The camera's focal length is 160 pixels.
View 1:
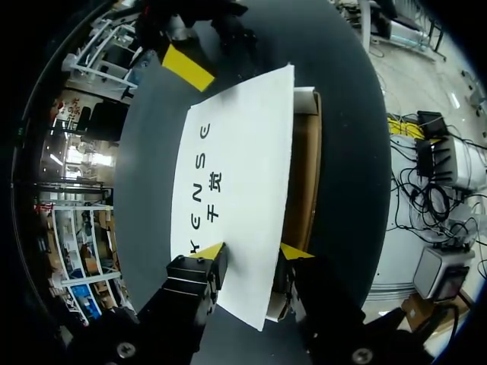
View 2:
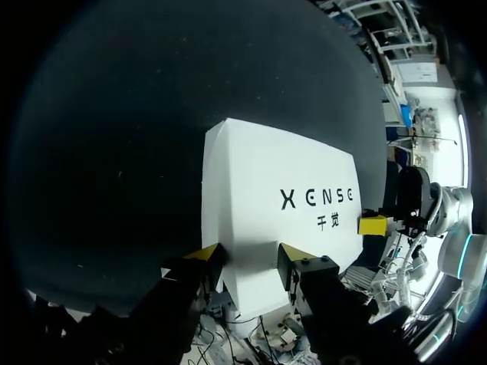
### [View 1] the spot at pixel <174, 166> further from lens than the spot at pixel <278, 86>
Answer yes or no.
yes

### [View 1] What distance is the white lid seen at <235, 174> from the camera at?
It's 11.5 cm away.

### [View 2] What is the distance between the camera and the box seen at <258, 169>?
It's 11.9 cm away.

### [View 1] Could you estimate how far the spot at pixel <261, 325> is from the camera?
Roughly 9.2 cm.

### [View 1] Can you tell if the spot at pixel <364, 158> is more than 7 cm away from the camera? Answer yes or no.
yes

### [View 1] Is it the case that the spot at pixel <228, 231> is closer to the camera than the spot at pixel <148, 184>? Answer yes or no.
yes

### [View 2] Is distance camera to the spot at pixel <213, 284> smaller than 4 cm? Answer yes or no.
no

